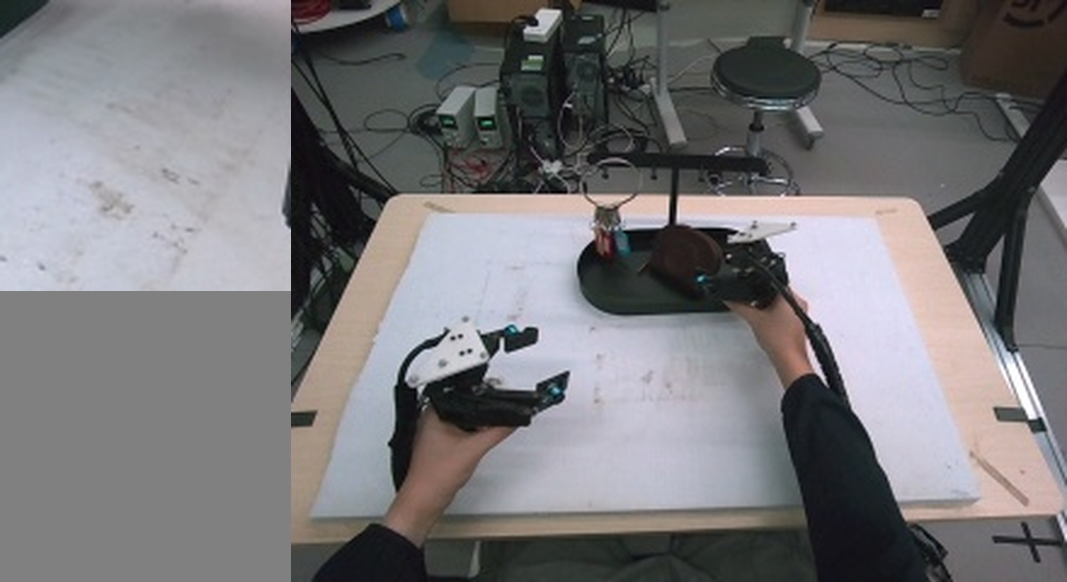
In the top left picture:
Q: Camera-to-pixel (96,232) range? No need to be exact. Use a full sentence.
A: Pixel (96,232) has a depth from the camera of 25 cm.
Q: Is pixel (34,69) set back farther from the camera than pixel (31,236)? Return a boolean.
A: true
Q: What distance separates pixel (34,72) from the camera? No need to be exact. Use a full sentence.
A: The depth of pixel (34,72) is 32 cm.
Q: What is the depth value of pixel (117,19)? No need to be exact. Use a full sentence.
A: The scene depth at pixel (117,19) is 38 cm.
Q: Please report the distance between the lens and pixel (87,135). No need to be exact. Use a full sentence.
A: The z-distance from the camera to pixel (87,135) is 29 cm.
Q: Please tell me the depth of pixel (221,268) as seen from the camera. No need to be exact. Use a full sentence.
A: The scene depth at pixel (221,268) is 24 cm.
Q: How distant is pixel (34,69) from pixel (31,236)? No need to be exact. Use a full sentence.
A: Pixel (31,236) and pixel (34,69) sit about 11 cm from each other.
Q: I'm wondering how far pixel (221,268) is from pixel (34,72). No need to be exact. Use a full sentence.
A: The distance from pixel (34,72) to pixel (221,268) is 14 cm.
